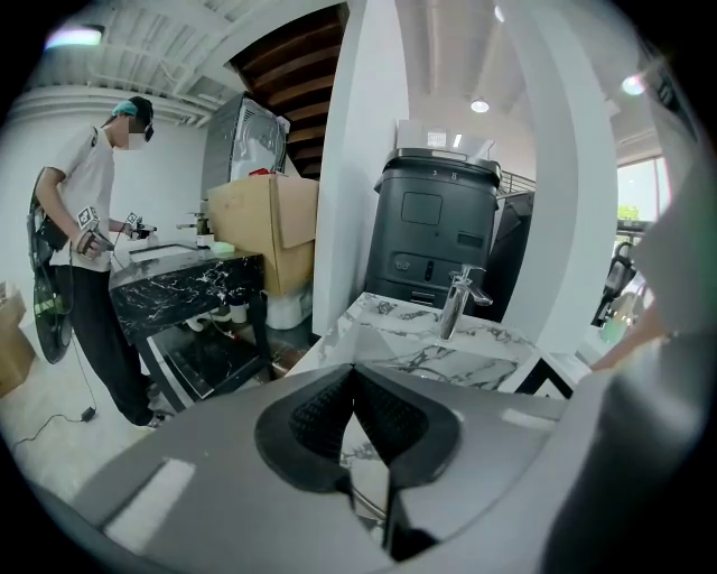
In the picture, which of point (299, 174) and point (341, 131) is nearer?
point (341, 131)

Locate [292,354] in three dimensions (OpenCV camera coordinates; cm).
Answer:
(-34.9, 39.8, 87.8)

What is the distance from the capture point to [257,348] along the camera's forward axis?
0.714 metres

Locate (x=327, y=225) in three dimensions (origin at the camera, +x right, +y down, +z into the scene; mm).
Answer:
(-119, -255, 710)

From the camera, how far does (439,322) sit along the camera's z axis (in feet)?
1.203

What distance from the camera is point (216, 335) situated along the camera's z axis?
79.4 centimetres

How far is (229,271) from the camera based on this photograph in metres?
0.487

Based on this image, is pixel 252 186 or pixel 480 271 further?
pixel 480 271

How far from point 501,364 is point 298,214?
78.5 centimetres

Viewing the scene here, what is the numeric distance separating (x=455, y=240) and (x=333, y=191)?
552mm

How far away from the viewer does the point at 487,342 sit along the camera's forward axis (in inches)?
13.65

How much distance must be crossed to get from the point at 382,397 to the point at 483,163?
81.5cm

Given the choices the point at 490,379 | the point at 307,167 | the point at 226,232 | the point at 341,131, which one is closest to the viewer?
the point at 490,379

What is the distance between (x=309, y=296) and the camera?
121.8 cm

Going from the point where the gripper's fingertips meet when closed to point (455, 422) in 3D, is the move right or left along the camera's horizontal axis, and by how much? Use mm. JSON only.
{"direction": "right", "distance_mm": 23}

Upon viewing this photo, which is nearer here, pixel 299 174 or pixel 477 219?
pixel 477 219

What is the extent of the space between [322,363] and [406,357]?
236 mm

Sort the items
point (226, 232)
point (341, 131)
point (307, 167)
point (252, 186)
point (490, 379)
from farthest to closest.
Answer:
point (307, 167) → point (226, 232) → point (341, 131) → point (252, 186) → point (490, 379)

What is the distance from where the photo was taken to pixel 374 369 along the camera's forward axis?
0.315ft

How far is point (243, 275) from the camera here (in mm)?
548

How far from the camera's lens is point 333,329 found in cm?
28.8

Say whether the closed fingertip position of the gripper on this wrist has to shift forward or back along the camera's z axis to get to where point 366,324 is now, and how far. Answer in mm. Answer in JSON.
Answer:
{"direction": "forward", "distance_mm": 282}

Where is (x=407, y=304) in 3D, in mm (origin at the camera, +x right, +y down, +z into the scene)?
(137, 53, 430)

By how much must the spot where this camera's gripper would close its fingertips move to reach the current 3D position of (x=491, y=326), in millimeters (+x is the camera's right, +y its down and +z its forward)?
(344, 57, 250)

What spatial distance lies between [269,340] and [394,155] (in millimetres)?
1180

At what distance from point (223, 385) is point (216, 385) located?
3.0 centimetres

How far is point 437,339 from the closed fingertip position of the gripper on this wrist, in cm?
31.4
